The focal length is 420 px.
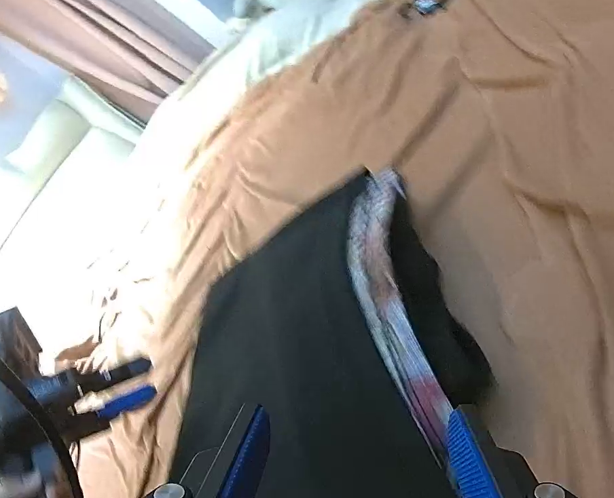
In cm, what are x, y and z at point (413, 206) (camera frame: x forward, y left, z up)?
(37.0, -9.2, 3.8)

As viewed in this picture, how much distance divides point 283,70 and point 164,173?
465 millimetres

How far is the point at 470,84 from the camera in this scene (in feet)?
1.369

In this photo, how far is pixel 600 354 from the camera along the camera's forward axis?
17.8 centimetres

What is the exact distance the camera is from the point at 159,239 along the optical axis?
95.8 centimetres

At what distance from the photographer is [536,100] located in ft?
1.086

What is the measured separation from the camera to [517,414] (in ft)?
0.641

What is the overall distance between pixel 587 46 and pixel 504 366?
1.043ft

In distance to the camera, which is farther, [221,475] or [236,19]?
[236,19]

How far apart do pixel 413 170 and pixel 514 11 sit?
0.259 m

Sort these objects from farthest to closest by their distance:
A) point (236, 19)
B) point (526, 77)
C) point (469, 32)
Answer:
point (236, 19) → point (469, 32) → point (526, 77)

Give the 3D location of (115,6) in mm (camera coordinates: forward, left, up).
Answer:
(1348, 745, 943)

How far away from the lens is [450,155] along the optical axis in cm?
37.5

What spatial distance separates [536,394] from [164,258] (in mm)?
774

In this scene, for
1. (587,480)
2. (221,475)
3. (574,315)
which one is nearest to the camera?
(221,475)

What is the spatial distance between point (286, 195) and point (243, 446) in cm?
48.5

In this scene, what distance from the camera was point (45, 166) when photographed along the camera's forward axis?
1.360 m

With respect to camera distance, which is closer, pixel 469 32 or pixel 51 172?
pixel 469 32

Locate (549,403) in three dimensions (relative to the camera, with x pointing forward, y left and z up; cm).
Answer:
(18.6, -12.2, -7.6)

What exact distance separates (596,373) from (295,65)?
0.881 meters

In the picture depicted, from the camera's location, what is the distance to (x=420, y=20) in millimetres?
587

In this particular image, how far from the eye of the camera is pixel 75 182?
1.422 meters

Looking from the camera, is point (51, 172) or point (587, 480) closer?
point (587, 480)
